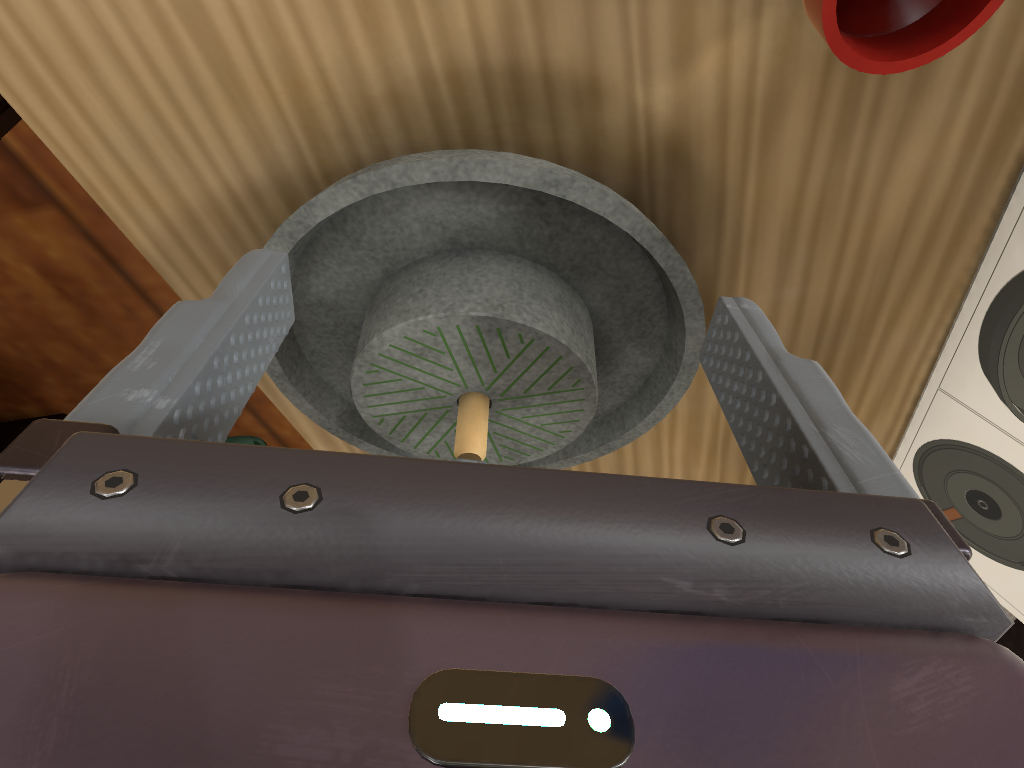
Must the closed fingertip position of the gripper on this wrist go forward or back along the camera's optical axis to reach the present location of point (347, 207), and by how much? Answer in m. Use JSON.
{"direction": "forward", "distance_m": 0.122}

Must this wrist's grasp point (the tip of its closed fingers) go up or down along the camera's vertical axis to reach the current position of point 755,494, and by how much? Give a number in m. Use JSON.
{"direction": "down", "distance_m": 0.035}

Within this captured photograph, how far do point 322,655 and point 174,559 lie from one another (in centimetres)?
2.0

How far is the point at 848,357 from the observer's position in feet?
1.31

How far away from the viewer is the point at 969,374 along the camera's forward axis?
37.5 centimetres

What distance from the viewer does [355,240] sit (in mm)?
299

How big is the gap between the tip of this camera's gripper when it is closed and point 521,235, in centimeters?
14.1

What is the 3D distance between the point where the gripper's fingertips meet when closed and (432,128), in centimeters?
16.1

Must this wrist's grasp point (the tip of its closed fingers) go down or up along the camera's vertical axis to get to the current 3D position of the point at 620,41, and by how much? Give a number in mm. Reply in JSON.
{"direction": "up", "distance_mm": 122}

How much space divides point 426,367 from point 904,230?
0.26m

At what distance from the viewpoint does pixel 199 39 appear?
0.26m

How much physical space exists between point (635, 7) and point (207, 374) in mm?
225

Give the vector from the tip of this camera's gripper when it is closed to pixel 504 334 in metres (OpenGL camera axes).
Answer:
(-0.001, 0.003, -0.120)

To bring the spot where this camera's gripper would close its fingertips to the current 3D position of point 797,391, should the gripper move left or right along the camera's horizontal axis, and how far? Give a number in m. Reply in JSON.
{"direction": "right", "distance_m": 0.060}

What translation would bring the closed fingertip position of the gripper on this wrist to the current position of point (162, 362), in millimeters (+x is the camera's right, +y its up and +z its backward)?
(-60, -16, 54)

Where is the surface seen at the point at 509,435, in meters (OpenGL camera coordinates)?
(-0.001, -0.029, -0.345)

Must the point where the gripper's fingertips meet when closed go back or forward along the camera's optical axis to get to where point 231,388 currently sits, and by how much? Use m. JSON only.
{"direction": "back", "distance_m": 0.038}

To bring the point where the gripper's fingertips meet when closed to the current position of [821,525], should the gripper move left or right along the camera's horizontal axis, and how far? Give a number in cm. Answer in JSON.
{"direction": "right", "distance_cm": 4.1}

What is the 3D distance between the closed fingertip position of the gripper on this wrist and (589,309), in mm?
174

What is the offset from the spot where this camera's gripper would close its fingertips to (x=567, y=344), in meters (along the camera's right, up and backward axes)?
(0.028, -0.002, -0.125)
